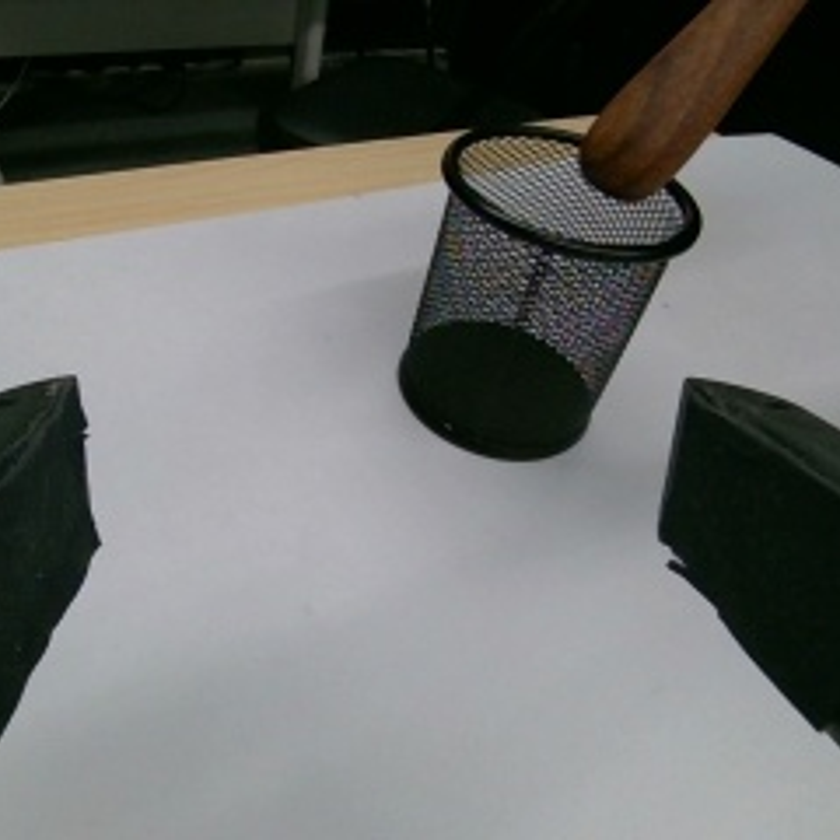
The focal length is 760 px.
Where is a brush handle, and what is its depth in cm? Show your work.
Location: (666, 110)
Endpoints: (660, 53), (722, 115)
Span in pixels = √((722 - 660)² + (115 - 53)²) = 88 px
Physical span ≈ 2.5 cm
Distance = focal length · physical span / span in pixels = 760 · 2.5 / 88 = 21.6 cm
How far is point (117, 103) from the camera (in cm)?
194.1
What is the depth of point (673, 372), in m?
0.358
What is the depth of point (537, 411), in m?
0.286
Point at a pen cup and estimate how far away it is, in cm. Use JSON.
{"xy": [554, 253], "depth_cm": 23.5}
